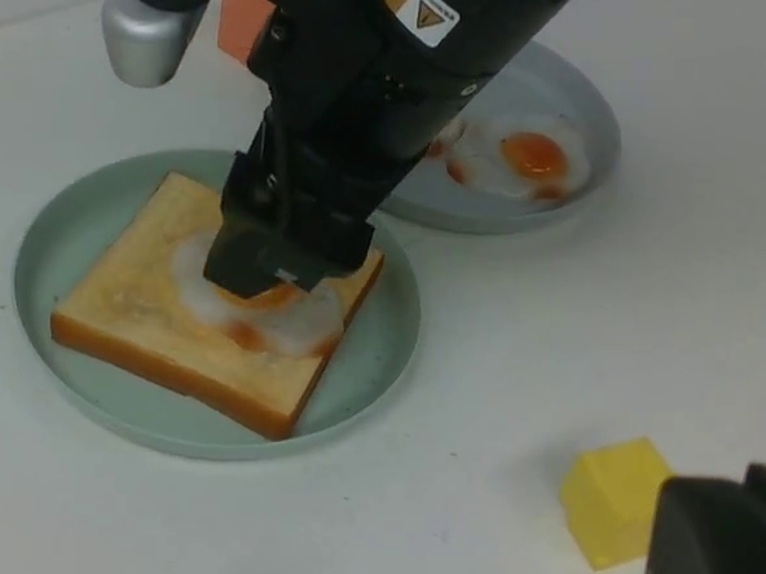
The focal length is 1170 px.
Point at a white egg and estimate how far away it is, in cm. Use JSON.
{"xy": [507, 163], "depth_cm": 66.0}
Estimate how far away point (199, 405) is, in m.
0.52
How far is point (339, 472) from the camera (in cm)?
50.7
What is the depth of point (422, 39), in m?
0.40
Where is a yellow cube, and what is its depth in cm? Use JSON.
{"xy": [611, 484], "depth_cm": 47.4}
